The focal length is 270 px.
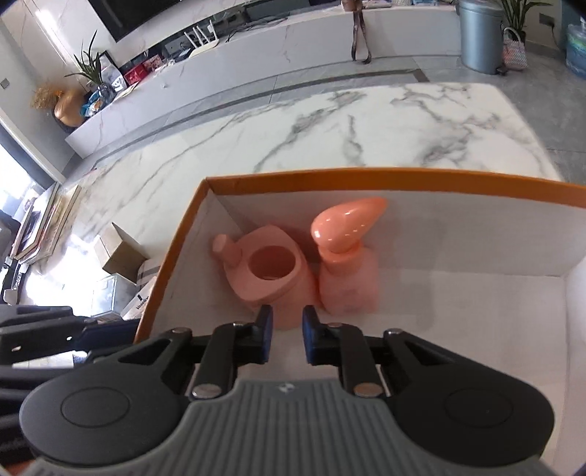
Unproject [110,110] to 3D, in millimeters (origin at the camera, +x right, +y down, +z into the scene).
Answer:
(-1339, -1025, 1552)

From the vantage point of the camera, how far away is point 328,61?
4.143 ft

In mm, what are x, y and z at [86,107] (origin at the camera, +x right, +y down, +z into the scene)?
(-1648, -1136, 1565)

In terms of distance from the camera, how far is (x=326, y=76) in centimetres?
121.0

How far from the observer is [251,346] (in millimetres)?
86

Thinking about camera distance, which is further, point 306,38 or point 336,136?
point 306,38

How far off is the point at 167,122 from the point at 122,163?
1.26 m

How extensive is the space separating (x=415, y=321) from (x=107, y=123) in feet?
7.74

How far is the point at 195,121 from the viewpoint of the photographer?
1.38 m

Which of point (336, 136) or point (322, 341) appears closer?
point (322, 341)

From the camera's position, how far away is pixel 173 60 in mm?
1376

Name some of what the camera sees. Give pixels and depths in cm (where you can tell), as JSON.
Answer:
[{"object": "pink pump bottle", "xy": [346, 273], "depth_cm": 16.8}, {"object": "squat pink holder", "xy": [269, 275]}]

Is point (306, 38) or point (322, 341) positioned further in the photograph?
point (306, 38)

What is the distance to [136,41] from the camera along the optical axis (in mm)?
1292

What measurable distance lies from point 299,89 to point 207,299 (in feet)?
4.33

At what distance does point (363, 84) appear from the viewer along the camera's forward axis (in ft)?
3.54

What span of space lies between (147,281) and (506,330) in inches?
13.43

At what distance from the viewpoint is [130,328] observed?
0.452 feet
